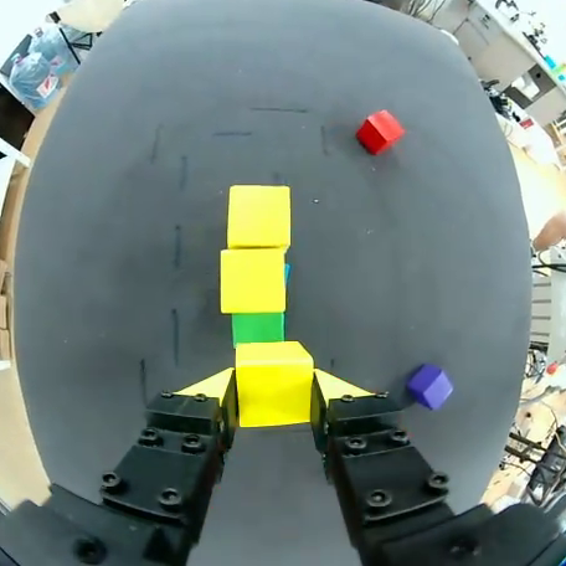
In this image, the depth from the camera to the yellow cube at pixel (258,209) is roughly 12.5 centimeters.
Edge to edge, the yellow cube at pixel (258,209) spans 3.0 centimeters.
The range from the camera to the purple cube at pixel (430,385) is 18.6 centimeters.
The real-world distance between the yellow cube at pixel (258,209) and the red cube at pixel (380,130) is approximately 16.2 centimeters.
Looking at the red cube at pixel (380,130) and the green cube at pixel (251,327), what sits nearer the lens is the green cube.
